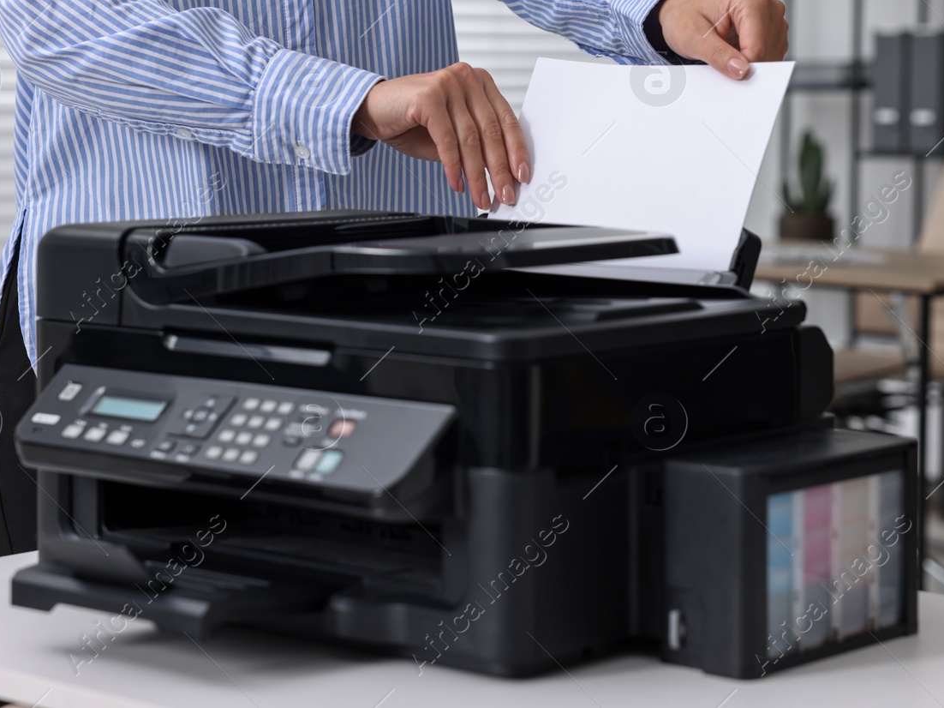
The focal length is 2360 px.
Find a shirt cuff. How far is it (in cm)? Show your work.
Position in the image: (309, 111)
Opposite edges: (301, 166), (318, 57)
Size in the image = √((318 - 301)² + (166 - 57)²) = 110 px
True size ≈ 8.1 cm
Distance = focal length · true size / size in the image = 2360 · 8.1 / 110 = 173.8 cm
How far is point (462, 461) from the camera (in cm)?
144.8
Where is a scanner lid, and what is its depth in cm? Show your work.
Position in the image: (356, 248)
Opposite edges: (126, 260), (672, 239)
Size in the image = √((672 - 126)² + (260 - 239)²) = 546 px
True size ≈ 36.4 cm
Distance = focal length · true size / size in the image = 2360 · 36.4 / 546 = 157.3 cm
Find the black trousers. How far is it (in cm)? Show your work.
Position in the image: (2, 427)
Opposite edges: (5, 554), (19, 246)
Size in the image = √((19 - 5)² + (554 - 246)²) = 308 px
True size ≈ 25.5 cm
Distance = focal length · true size / size in the image = 2360 · 25.5 / 308 = 195.4 cm
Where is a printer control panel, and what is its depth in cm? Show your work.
Position in the image: (230, 427)
Opposite edges: (28, 415), (436, 440)
Size in the image = √((436 - 28)² + (440 - 415)²) = 409 px
True size ≈ 25.8 cm
Distance = focal length · true size / size in the image = 2360 · 25.8 / 409 = 148.9 cm
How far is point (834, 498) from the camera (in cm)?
150.8
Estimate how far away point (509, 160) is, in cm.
164.8
